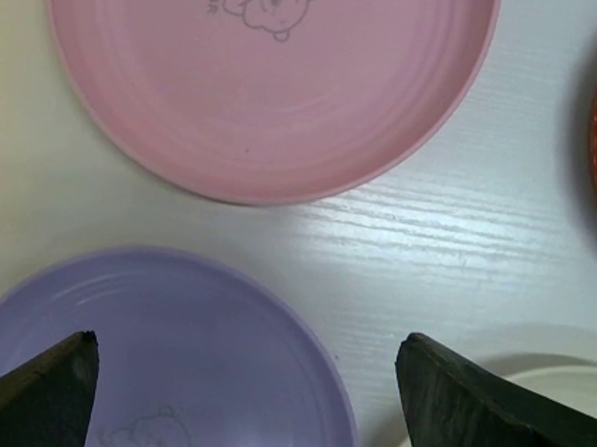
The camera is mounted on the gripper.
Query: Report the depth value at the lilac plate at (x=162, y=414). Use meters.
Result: 0.268
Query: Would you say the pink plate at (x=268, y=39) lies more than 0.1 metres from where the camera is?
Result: Yes.
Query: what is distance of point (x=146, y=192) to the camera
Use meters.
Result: 0.271
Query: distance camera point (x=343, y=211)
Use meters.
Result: 0.276
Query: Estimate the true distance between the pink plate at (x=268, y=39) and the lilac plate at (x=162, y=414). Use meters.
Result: 0.187
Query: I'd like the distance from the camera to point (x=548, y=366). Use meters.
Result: 0.280
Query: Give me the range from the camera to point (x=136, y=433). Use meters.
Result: 0.268
